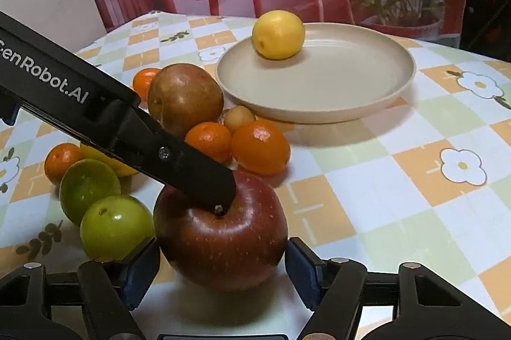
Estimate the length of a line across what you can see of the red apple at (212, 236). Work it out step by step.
Physical size: about 5.2 cm
Opposite edges: (161, 248), (286, 219)
Size in pixels = sqrt((286 - 161)^2 + (248 - 219)^2) = 128 px
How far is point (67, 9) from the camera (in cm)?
107.3
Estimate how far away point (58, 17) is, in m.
1.090
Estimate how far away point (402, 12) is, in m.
0.903
